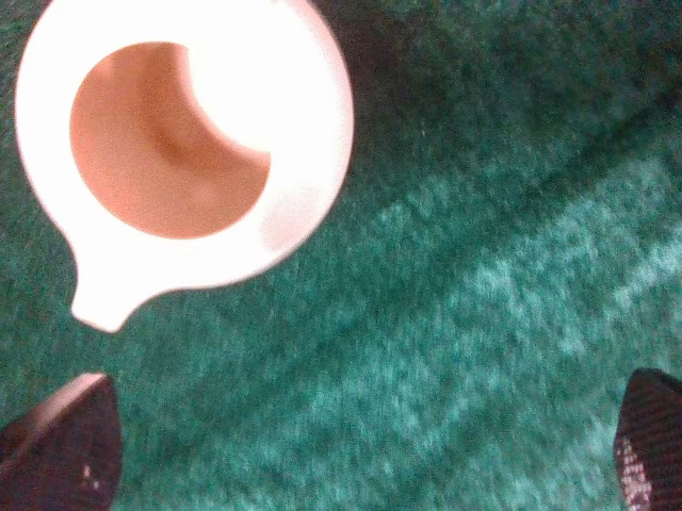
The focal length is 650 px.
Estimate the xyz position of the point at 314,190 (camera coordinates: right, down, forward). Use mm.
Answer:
(-7, -17, 172)

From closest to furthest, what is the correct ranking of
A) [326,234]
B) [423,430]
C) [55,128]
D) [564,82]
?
[55,128] < [564,82] < [326,234] < [423,430]

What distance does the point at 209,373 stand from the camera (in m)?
0.258

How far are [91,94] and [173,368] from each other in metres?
0.130

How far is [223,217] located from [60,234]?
9.2cm

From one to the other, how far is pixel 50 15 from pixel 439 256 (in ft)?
0.478

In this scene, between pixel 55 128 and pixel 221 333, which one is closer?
pixel 55 128

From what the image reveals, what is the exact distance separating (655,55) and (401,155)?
8.5cm

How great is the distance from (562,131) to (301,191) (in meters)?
0.099

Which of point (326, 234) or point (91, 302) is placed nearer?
point (91, 302)

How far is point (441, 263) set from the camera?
9.35 inches

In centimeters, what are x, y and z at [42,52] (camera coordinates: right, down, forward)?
(-6.8, -4.6, 14.9)

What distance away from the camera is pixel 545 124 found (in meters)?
0.216

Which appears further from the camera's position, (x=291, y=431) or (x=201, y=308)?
(x=291, y=431)

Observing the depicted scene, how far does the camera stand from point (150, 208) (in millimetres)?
179

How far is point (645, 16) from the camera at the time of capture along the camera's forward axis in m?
0.202

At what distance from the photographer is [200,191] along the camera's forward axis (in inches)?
8.09

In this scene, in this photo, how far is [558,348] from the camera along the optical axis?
0.251 meters

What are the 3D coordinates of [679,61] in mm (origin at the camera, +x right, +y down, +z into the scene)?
(108, -61, 208)

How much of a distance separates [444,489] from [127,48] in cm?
21.6

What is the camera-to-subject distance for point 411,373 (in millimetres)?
257

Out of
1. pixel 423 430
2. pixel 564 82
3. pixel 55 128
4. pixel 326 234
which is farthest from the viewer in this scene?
pixel 423 430

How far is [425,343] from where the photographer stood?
0.251 meters
